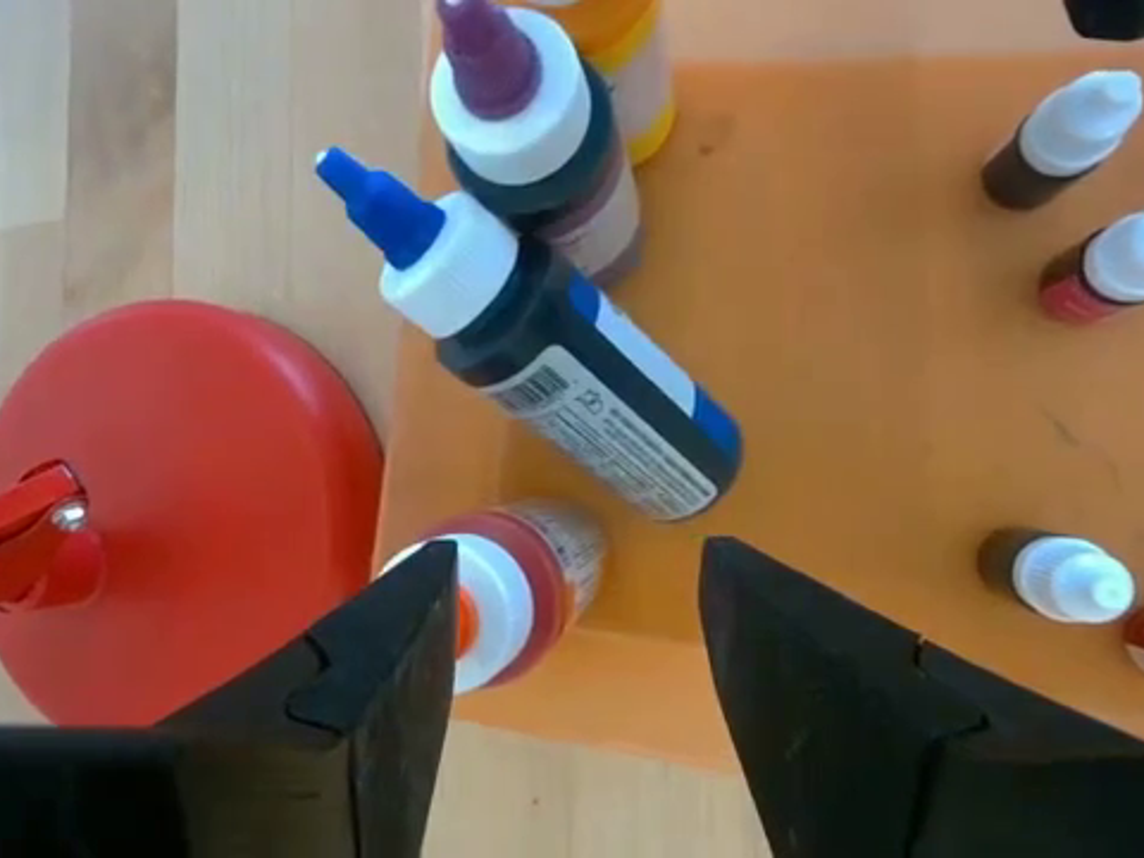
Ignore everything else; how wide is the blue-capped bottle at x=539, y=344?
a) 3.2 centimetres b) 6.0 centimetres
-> a
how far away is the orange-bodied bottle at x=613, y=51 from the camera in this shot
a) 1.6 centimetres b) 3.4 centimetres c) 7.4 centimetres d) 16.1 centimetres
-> d
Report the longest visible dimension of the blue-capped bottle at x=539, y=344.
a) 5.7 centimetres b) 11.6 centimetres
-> b
